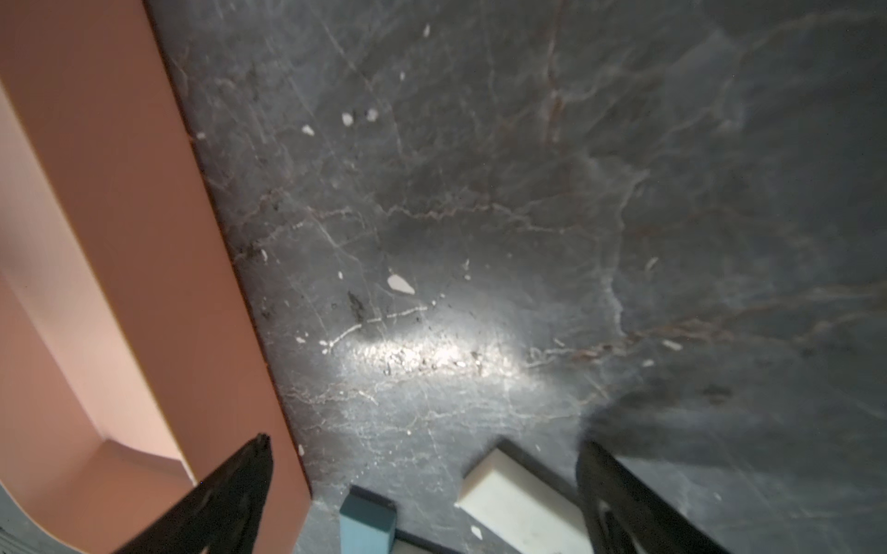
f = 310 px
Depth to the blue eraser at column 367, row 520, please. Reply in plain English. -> Close to 5.4 inches.
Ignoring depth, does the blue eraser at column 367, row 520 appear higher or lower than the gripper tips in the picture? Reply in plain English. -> In the picture, the blue eraser at column 367, row 520 appears lower than the gripper tips.
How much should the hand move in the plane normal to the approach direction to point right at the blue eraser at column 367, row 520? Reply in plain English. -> You'd move 1.1 inches left and 2.5 inches down.
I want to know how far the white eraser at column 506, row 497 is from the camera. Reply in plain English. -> 4.3 inches from the camera.
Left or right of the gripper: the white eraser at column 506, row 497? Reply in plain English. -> For the white eraser at column 506, row 497, it's right.
